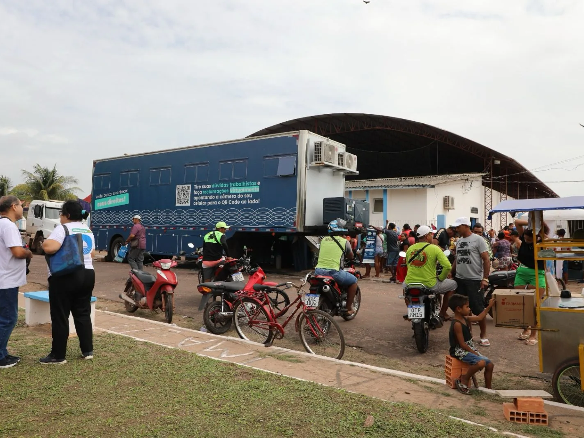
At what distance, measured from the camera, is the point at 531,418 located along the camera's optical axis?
358 centimetres

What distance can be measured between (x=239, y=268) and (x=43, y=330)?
3232 millimetres

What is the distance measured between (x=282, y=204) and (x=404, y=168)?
79.1 feet

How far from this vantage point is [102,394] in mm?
3826

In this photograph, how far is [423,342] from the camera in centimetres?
591

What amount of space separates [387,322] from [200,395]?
14.6 feet

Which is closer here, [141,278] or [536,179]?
[141,278]

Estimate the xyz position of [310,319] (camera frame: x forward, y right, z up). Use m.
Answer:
(5.66, 0.22, -1.21)

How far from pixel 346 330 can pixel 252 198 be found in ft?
23.5

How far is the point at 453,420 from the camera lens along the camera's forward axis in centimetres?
348

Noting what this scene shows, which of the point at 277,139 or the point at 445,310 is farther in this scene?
the point at 277,139

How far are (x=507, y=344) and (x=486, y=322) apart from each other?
1382 millimetres

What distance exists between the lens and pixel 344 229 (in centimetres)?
660

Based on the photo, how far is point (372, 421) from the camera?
11.1 feet

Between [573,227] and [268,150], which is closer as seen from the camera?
[268,150]

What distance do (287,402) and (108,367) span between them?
1.96 metres

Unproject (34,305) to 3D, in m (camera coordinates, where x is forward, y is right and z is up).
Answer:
(6.34, -3.54, -1.18)

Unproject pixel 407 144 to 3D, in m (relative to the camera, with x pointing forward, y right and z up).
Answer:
(32.70, 8.00, 5.19)

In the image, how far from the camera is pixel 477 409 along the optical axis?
3.87 metres

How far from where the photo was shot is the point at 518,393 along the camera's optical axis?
157 inches

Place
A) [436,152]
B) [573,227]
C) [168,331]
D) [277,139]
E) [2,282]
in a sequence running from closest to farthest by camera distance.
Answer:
[2,282] < [168,331] < [277,139] < [573,227] < [436,152]

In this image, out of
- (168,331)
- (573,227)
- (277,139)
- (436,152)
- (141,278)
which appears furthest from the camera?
(436,152)

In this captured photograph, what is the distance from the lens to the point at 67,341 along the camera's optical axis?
5380 millimetres
